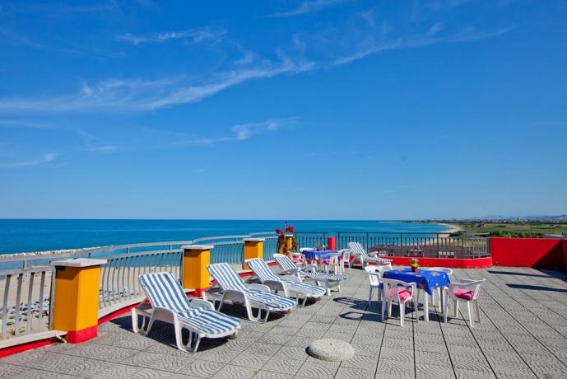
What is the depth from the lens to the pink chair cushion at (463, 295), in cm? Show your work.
Edges: (453, 292), (474, 295)
Physical span across the line of sight ≈ 35.0 cm
Apparent span = √((474 - 453)² + (295 - 292)²) = 21 px
Focal length ≈ 360 px
Depth = focal length × physical span / apparent span = 360 × 35.0 / 21 = 600.0 cm
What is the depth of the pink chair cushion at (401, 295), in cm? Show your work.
Edges: (387, 293), (412, 295)
Physical span across the line of sight ≈ 41.5 cm
Apparent span = √((412 - 387)² + (295 - 293)²) = 25 px
Depth = focal length × physical span / apparent span = 360 × 41.5 / 25 = 597.6 cm
